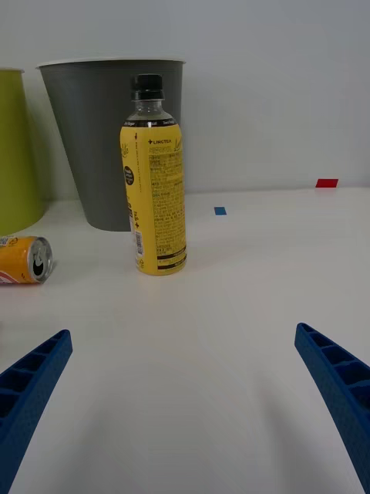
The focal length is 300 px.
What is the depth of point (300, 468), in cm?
17.3
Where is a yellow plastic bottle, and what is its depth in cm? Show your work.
Position in the image: (154, 181)
Edges: (148, 74), (157, 275)
Apparent size = √((157 - 148)² + (275 - 74)²) = 201 px
Physical size ≈ 20.6 cm
Distance from the camera = focal length · physical size / apparent size = 300 · 20.6 / 201 = 30.7 cm
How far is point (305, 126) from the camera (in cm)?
57.5
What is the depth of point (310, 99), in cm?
55.1
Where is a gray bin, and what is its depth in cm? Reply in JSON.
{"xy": [100, 130], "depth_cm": 38.8}
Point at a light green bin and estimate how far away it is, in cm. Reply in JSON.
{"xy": [16, 151], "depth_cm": 45.4}
